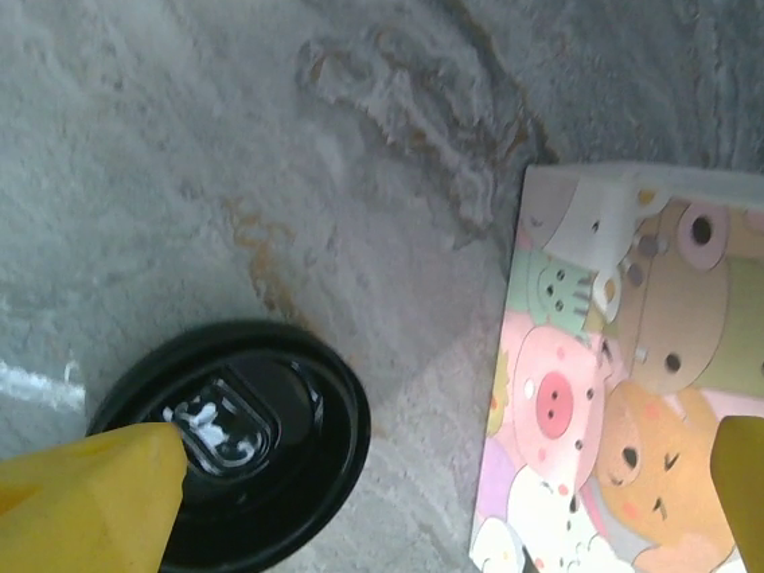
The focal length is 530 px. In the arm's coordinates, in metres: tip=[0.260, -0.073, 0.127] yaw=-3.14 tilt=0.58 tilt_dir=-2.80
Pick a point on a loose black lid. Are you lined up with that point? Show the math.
Loose black lid: pixel (236, 452)
Spot straight below the gripper: (272, 277)
Offset right in the picture ≈ -0.021 m
Offset up in the picture ≈ -0.060 m
Picture right, in the arm's axes = (cos(yaw), sin(yaw)) = (cos(-3.14), sin(-3.14)) = (-1.000, -0.002)
Picture up, in the arm's axes = (-sin(yaw), cos(yaw)) = (0.002, -1.000)
Move = offset right × picture right + offset up × picture up = -0.021 × (-1.000, -0.002) + (-0.060) × (0.002, -1.000) = (0.021, 0.060) m
New position = tip + move = (0.260, -0.073) + (0.021, 0.060) = (0.281, -0.013) m
Distance to move = √(0.021² + 0.060²) = 0.064 m
Lined up (within 0.02 m)? 0.064 ≥ 0.02, so no
